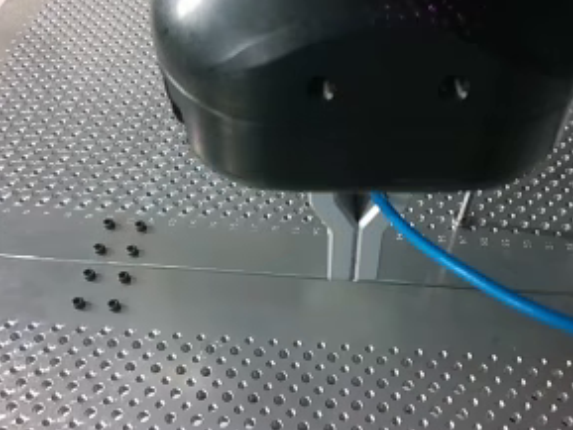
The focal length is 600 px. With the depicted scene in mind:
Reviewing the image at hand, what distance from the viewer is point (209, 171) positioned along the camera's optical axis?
24.72 inches

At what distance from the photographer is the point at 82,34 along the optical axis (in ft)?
2.633

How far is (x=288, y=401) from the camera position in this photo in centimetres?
45.9

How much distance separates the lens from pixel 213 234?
574mm

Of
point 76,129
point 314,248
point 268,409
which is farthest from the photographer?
point 76,129

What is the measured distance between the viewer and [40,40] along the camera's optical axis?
792 mm

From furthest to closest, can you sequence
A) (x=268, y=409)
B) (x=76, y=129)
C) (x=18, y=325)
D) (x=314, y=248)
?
(x=76, y=129) → (x=314, y=248) → (x=18, y=325) → (x=268, y=409)

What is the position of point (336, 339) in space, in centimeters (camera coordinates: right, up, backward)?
(4.1, -10.4, -49.6)

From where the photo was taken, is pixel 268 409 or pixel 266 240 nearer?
pixel 268 409

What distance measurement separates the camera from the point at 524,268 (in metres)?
0.544

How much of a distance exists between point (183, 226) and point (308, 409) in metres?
0.219

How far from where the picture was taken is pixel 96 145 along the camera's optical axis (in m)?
0.659

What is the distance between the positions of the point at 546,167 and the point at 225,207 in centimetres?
34.1

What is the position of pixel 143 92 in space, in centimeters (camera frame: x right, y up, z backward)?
(-16.7, 14.4, -72.1)

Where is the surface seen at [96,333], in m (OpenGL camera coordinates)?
(-0.157, -0.098, -0.502)

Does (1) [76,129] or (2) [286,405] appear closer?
(2) [286,405]

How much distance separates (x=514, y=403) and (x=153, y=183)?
39.5cm

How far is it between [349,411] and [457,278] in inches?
6.42

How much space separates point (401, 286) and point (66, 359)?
0.287 metres

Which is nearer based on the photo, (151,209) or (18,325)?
(18,325)

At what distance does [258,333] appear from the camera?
0.500 metres

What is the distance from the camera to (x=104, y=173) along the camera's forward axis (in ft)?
2.068

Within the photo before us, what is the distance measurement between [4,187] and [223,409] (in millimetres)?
333
